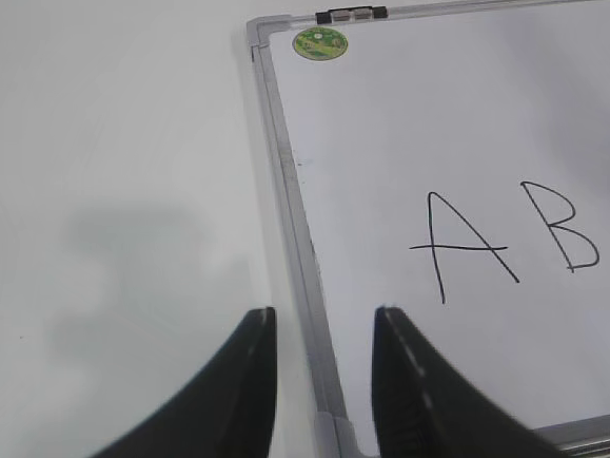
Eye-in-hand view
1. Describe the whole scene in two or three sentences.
A whiteboard with a grey frame lies on a pale, slightly shiny surface, with the letters A and B handwritten on it in black. A green oval sticker is near its top left corner, and a dark pen-like object rests along the top edge. Two black gripper fingers reach in from the bottom of the view.
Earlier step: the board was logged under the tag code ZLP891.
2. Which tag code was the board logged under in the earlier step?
ZLP891
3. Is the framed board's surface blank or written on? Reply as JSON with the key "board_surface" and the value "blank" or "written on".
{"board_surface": "written on"}
4. Using depth, how far is the spot at [362, 381] from the point at [294, 201], in centimetres?
I get 14.6 cm.
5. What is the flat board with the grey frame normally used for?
It is used for writing or drawing with markers that can be wiped off.
6. What's the camera depth reading for the point at [294, 201], in centimetres?
The depth is 39.8 cm.
